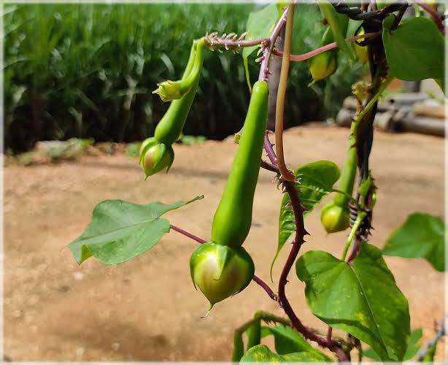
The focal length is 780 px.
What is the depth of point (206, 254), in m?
0.233
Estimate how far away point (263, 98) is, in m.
0.228
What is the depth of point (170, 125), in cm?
28.4
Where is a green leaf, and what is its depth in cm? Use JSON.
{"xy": [123, 231], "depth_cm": 28.1}
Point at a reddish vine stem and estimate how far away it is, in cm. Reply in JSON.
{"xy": [282, 97], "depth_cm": 22.7}
